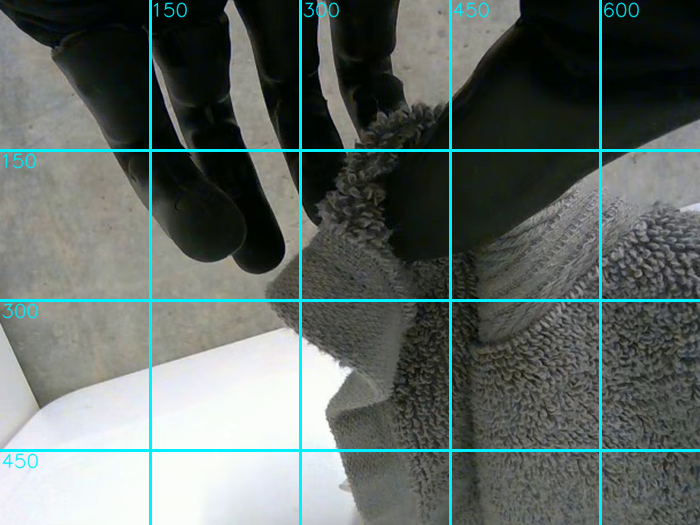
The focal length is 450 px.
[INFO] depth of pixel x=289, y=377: 497 mm.
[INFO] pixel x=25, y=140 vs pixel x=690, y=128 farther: Pixel x=690, y=128.
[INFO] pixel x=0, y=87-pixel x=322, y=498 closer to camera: Pixel x=322, y=498.
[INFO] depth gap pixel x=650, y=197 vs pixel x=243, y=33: 185 mm.
